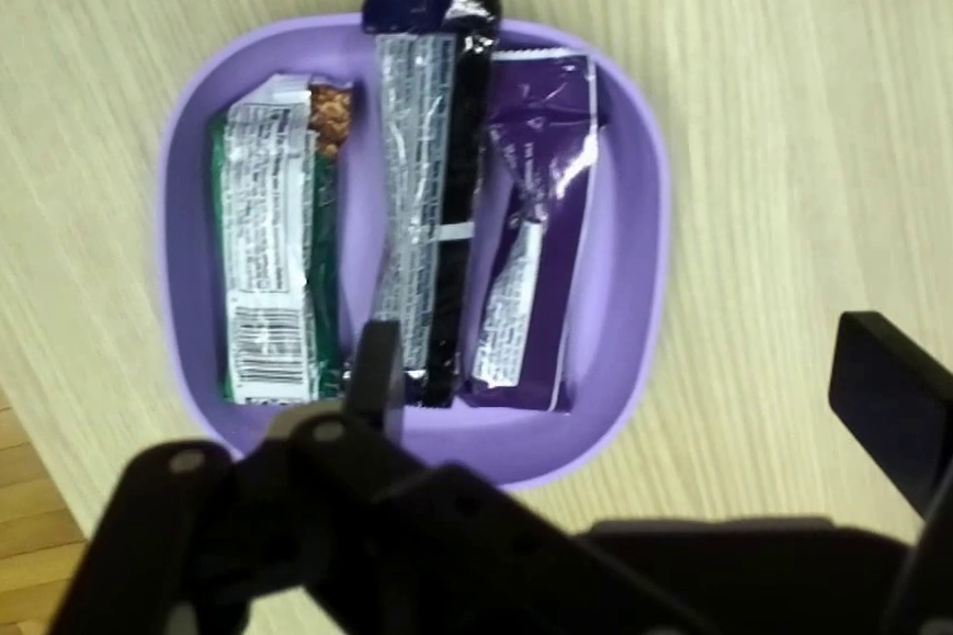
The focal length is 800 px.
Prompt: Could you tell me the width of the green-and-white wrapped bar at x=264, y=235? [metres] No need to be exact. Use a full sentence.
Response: Measured across, the green-and-white wrapped bar at x=264, y=235 comes to 0.04 metres.

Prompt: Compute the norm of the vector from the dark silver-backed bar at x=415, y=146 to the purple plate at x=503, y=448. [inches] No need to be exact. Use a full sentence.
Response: The dark silver-backed bar at x=415, y=146 and the purple plate at x=503, y=448 sit about 5 inches from each other.

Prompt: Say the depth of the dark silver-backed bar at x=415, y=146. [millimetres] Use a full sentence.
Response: The dark silver-backed bar at x=415, y=146 is at a depth of 269 millimetres.

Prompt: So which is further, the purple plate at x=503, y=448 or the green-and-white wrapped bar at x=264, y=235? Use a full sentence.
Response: Ranking the purple plate at x=503, y=448 and the green-and-white wrapped bar at x=264, y=235 by depth, the farther comes out as the purple plate.

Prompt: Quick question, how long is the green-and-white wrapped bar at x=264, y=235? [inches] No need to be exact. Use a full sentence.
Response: The span of the green-and-white wrapped bar at x=264, y=235 along its longest direction is 5 inches.

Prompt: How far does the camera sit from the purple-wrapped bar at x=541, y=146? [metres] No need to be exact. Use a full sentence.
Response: The distance from the camera to the purple-wrapped bar at x=541, y=146 is 0.27 metres.

